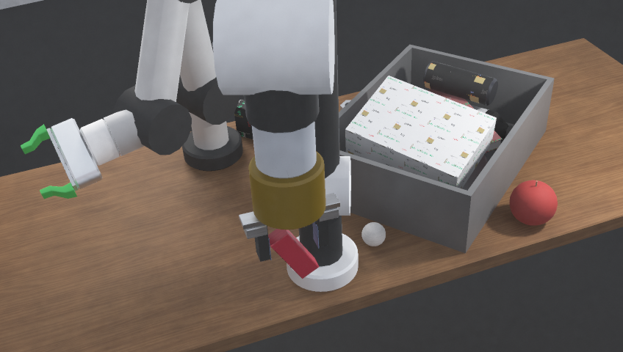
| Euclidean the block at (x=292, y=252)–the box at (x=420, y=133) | 0.57 m |
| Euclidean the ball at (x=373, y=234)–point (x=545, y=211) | 0.28 m |
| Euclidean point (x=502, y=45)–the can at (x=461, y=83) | 2.16 m |
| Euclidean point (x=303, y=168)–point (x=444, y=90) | 0.81 m |
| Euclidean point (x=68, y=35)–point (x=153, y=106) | 2.80 m |
